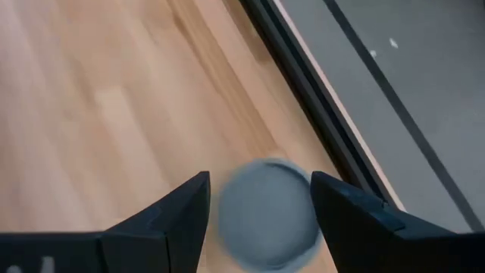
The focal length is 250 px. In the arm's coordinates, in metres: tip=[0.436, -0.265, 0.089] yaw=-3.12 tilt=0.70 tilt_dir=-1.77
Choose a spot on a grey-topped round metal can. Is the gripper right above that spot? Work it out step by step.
Grey-topped round metal can: pixel (267, 214)
Spot straight below the gripper: (244, 191)
Error right in the image ≈ 0.014 m
Error up in the image ≈ -0.014 m
Image right, in the arm's axes = (cos(yaw), sin(yaw)) = (cos(-3.12), sin(-3.12)) = (-1.000, -0.022)
Image up, in the arm's axes = (-sin(yaw), cos(yaw)) = (0.022, -1.000)
Move = error right × image right + error up × image up = 0.014 × (-1.000, -0.022) + (-0.014) × (0.022, -1.000) = (-0.014, 0.014) m
Goal = tip + move = (0.436, -0.265) + (-0.014, 0.014) = (0.422, -0.251) m
Distance to move = √((-0.014)² + 0.014²) = 0.01980 m
Lined up (within 0.02 m)? 0.01980 < 0.02, so yes
